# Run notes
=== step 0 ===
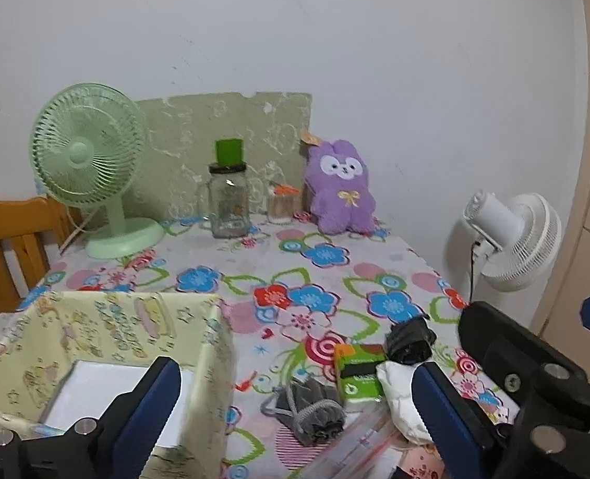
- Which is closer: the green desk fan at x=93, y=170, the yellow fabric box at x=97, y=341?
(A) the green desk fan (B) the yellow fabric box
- B
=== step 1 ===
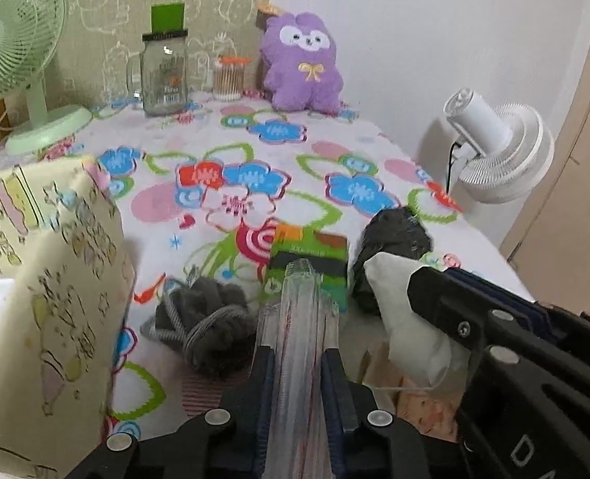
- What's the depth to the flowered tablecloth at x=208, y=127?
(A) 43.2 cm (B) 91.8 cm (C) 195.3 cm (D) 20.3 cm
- A
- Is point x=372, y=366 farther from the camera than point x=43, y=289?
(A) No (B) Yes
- B
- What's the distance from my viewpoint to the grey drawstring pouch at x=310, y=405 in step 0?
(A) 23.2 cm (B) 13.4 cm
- A
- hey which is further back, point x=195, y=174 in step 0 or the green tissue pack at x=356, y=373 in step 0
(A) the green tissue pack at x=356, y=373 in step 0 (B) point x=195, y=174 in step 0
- B
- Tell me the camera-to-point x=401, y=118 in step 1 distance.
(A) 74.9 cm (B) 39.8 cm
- A
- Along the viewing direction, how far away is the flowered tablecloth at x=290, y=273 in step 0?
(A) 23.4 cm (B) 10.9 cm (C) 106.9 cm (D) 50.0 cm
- D
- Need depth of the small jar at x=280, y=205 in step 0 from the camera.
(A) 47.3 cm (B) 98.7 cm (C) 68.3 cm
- C
